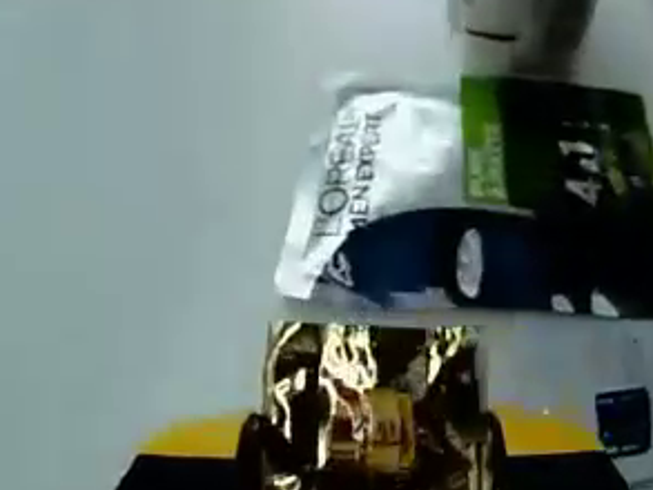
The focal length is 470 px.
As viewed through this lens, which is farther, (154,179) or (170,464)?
(154,179)

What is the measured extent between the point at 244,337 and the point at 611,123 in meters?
0.183

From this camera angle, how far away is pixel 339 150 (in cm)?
19.5

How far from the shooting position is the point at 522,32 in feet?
0.587

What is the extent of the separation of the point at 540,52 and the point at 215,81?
16.5cm

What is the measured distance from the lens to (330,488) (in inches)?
4.36

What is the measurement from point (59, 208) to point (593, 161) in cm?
24.4

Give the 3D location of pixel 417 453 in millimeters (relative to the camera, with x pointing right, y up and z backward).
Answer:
(23, -55, -114)

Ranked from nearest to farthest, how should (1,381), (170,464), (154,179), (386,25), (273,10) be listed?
1. (170,464)
2. (1,381)
3. (154,179)
4. (386,25)
5. (273,10)

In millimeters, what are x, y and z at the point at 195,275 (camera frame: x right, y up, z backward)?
(-50, -12, -174)

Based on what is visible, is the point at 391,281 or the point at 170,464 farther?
the point at 391,281

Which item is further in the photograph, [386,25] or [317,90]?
[386,25]

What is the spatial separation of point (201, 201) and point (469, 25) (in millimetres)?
136

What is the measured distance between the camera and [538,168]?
0.175 metres

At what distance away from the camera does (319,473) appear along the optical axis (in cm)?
11.3

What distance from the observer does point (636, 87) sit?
20.0 cm

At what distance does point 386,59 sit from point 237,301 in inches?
5.69

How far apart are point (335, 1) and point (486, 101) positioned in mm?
128

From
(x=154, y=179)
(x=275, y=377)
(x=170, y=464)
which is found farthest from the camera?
(x=154, y=179)

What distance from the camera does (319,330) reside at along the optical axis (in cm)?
13.5

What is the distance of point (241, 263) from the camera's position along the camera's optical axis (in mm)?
174

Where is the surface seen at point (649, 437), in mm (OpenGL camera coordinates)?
(104, -66, -119)

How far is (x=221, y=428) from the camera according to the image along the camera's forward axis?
10.1 centimetres
